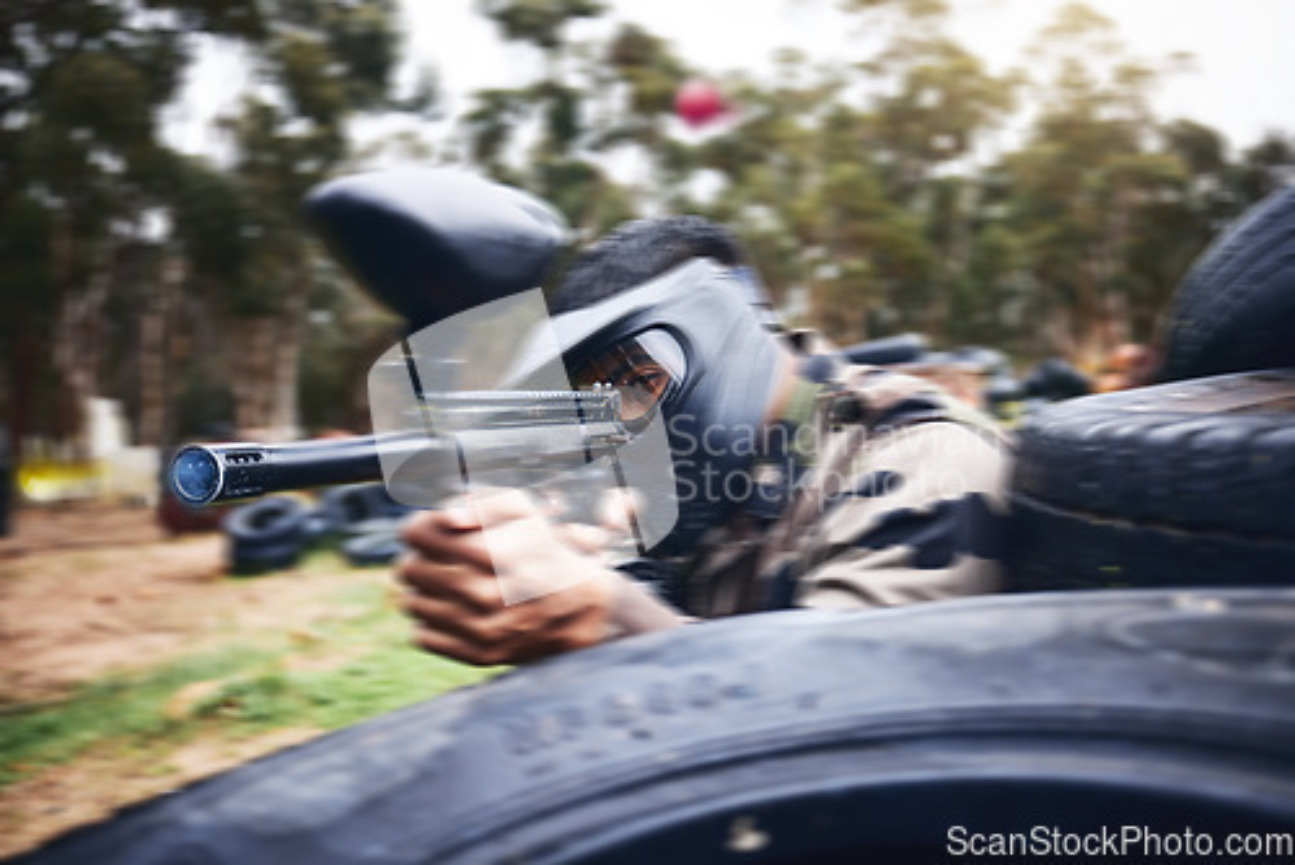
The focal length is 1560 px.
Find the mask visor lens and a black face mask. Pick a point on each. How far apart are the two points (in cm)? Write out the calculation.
Mask visor lens: at (635, 371), depth ≈ 131.2 cm
Black face mask: at (700, 389), depth ≈ 133.2 cm
Difference in the image plane ≈ 5.7 cm
Depth difference = 133.2 − 131.2 = 2.0 cm
Total distance = √(difference in the image plane² + depth difference²) = √(5.7² + 2.0²) = 6.0 cm
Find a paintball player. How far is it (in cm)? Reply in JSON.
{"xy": [739, 467], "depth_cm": 135.8}
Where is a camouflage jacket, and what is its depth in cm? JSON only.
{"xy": [861, 506], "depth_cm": 126.2}
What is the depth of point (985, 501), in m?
1.265
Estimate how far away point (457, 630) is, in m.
1.063
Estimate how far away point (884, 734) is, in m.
0.819
